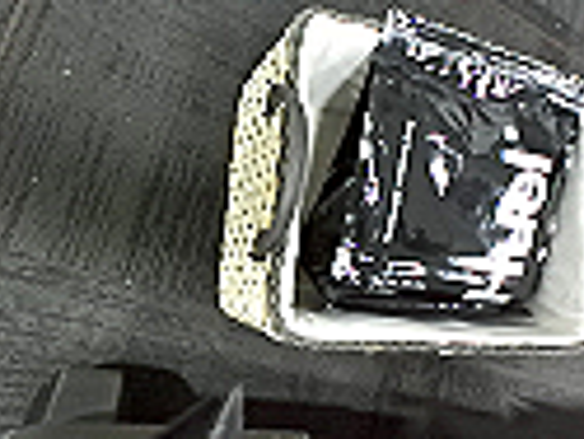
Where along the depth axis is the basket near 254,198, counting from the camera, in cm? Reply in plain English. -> From the lens, the basket near 254,198 is about 40.3 centimeters away.
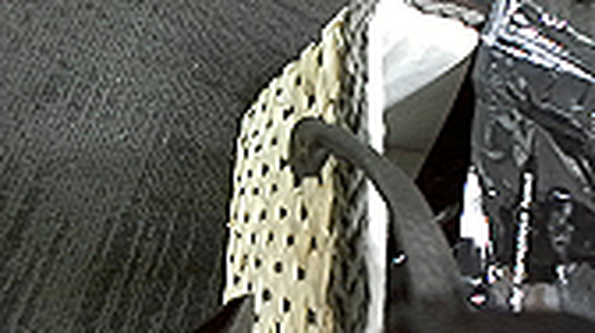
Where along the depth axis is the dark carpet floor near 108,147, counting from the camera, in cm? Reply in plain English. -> From the lens, the dark carpet floor near 108,147 is about 24.3 centimeters away.
